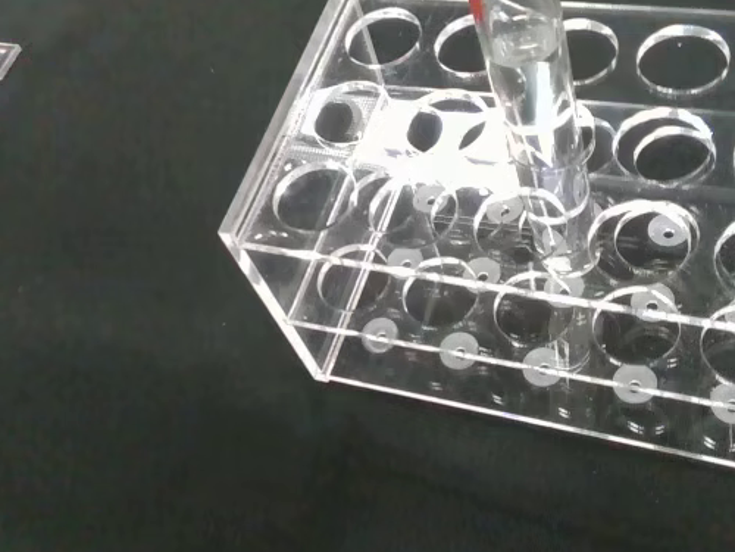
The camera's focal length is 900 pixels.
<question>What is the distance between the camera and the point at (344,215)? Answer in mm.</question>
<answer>Around 239 mm.</answer>
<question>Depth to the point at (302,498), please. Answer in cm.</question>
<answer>Around 24.1 cm.</answer>
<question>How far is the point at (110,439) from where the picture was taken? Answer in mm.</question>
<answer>Around 265 mm.</answer>
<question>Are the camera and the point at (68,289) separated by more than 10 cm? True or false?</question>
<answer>True.</answer>
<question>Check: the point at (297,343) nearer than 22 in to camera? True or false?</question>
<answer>True.</answer>
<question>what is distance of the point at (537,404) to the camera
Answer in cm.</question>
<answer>Around 23.7 cm.</answer>
